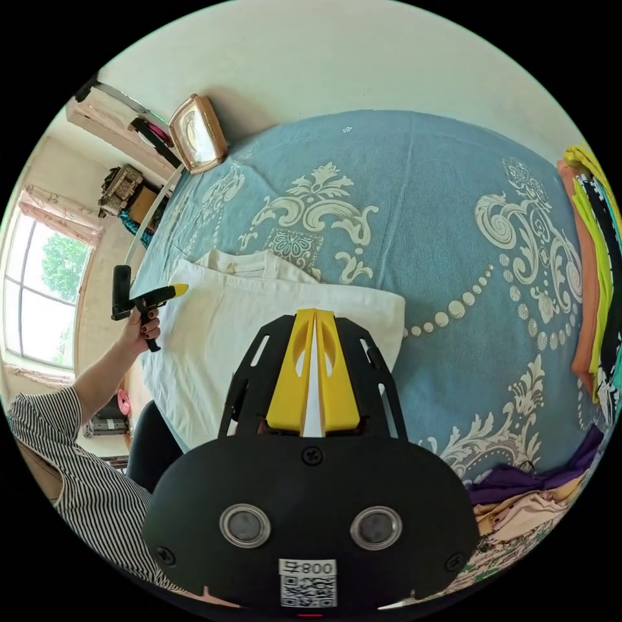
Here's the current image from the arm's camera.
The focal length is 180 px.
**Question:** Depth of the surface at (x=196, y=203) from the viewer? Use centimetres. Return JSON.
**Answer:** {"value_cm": 66.2}

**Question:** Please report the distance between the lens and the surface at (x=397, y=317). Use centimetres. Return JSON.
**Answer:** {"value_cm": 22.8}

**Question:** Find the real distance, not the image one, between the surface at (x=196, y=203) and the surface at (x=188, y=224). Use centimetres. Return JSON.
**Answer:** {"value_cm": 13.2}

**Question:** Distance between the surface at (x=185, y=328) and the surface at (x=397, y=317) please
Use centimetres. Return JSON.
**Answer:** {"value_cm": 52.7}

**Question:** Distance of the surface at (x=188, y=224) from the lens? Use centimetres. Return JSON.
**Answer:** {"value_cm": 63.6}

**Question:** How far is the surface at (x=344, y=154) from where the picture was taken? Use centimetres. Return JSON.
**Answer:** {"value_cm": 34.4}

